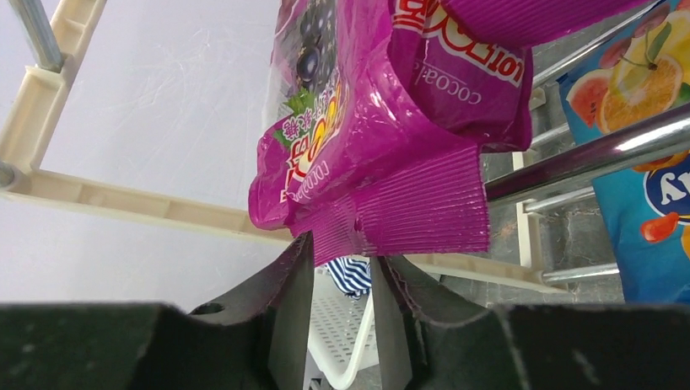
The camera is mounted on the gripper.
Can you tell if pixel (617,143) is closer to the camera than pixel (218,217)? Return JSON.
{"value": true}
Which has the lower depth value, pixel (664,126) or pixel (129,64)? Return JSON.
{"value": "pixel (664,126)"}
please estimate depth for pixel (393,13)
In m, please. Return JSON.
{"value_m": 0.083}
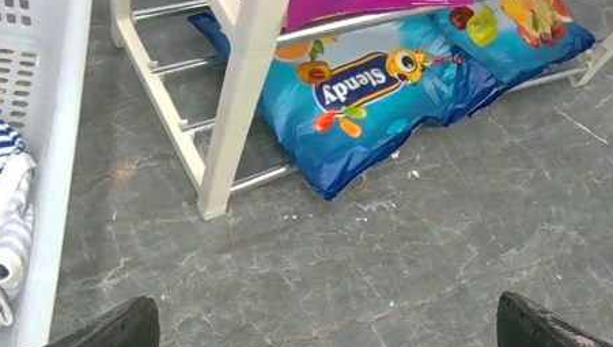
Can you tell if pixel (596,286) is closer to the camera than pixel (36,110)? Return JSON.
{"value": false}
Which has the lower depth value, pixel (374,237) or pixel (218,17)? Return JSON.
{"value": "pixel (218,17)"}
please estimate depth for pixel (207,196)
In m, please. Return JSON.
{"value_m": 0.424}
